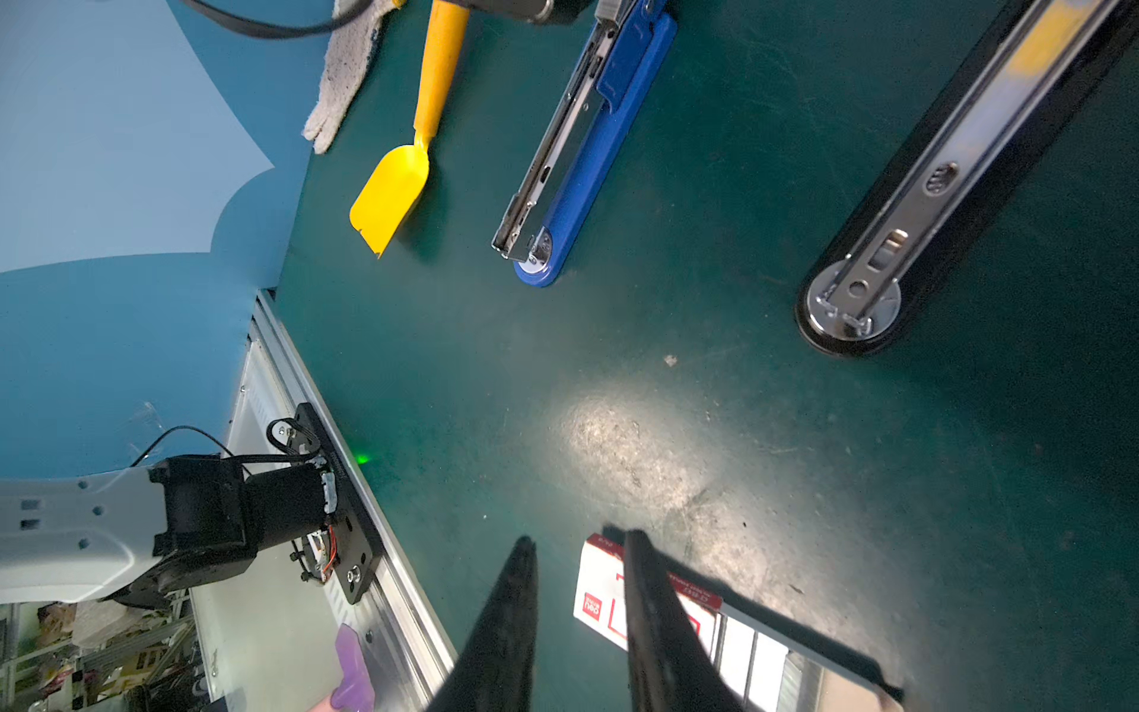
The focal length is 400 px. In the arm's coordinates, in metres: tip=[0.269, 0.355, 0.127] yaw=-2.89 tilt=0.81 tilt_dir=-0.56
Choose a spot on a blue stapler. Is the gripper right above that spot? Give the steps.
Blue stapler: pixel (635, 31)
Spot straight below the gripper: (713, 459)
Offset right in the picture ≈ -0.024 m
Offset up in the picture ≈ 0.194 m
Picture right, in the arm's axes = (cos(yaw), sin(yaw)) = (cos(-2.89), sin(-2.89)) = (-0.969, -0.249)
Picture up, in the arm's axes = (-sin(yaw), cos(yaw)) = (0.249, -0.969)
Move = offset right × picture right + offset up × picture up = -0.024 × (-0.969, -0.249) + 0.194 × (0.249, -0.969) = (0.072, -0.182) m
Goal = tip + move = (0.269, 0.355) + (0.072, -0.182) = (0.341, 0.173) m
Length of the move = √(0.072² + (-0.182)²) = 0.196 m
Lined up (within 0.02 m)? 0.196 ≥ 0.02, so no
